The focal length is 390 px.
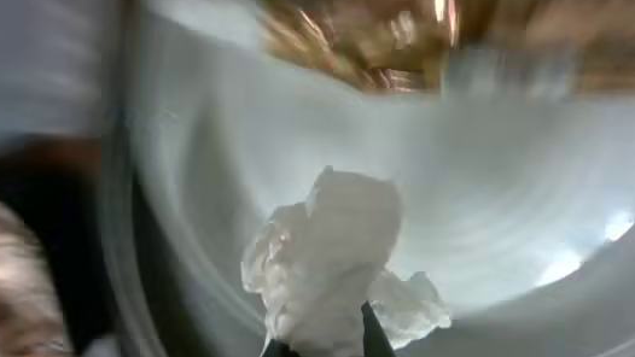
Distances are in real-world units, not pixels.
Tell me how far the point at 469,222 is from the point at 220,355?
0.425ft

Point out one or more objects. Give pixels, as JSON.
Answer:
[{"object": "crumpled white tissue", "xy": [333, 243]}]

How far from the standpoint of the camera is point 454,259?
0.143 metres

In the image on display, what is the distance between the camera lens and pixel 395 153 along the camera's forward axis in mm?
133

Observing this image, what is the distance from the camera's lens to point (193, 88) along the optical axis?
0.429 ft

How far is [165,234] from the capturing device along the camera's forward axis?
159 mm

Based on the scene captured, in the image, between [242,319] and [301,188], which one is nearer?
[301,188]

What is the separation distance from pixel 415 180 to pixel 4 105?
14.7 centimetres

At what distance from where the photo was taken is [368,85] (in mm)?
122

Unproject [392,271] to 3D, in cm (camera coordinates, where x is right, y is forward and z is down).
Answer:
(2.9, 14.9, 3.6)

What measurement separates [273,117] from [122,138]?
0.177 feet

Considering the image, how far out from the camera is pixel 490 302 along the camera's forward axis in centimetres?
14.6

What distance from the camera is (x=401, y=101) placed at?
0.125m

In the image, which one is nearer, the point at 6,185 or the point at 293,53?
the point at 293,53

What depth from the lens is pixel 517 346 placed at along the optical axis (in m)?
0.146

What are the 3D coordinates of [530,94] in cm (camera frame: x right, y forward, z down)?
(6.5, 11.6, -2.6)

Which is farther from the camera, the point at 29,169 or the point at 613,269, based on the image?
the point at 29,169

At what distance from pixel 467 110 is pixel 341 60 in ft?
0.141
